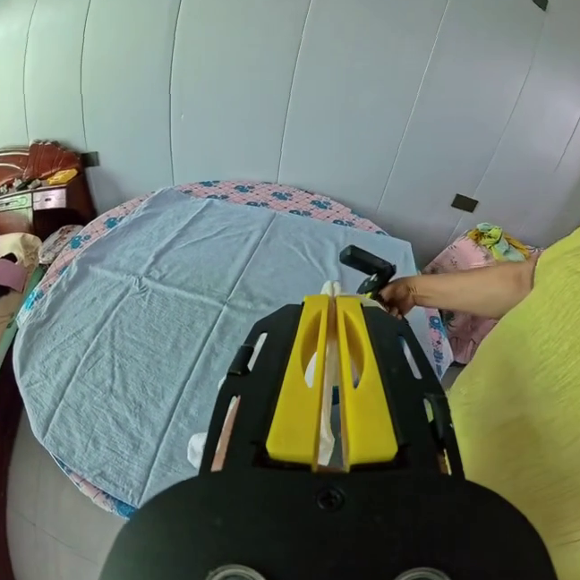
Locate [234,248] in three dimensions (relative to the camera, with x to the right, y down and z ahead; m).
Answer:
(-0.206, -0.151, 0.916)

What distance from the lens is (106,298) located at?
694 millimetres

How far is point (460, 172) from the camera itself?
3.990 ft

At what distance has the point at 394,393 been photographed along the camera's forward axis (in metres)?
0.070

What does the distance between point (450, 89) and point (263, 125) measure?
100.7 centimetres

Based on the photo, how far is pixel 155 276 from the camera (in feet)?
2.564

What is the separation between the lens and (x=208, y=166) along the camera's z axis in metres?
1.334

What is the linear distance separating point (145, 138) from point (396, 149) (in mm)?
1419

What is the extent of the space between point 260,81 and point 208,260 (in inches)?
37.11

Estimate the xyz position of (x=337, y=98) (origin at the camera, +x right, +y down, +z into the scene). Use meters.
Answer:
(0.201, -0.960, 1.051)

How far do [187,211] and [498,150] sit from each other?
1760mm

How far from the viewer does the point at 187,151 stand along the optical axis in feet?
4.186

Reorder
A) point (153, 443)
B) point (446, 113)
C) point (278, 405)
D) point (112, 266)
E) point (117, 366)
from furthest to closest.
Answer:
point (446, 113)
point (112, 266)
point (117, 366)
point (153, 443)
point (278, 405)

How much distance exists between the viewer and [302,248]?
3.142 feet

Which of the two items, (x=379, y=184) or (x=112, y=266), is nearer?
(x=112, y=266)

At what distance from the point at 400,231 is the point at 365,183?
426mm

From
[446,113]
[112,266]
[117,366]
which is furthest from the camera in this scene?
[446,113]

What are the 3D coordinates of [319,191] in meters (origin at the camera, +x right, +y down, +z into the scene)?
(0.163, -0.575, 1.418)

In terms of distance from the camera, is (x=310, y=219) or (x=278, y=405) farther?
(x=310, y=219)

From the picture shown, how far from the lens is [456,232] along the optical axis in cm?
151.3

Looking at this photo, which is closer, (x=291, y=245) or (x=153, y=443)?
(x=153, y=443)

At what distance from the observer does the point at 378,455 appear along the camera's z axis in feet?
0.183

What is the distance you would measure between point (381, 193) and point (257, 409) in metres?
1.557
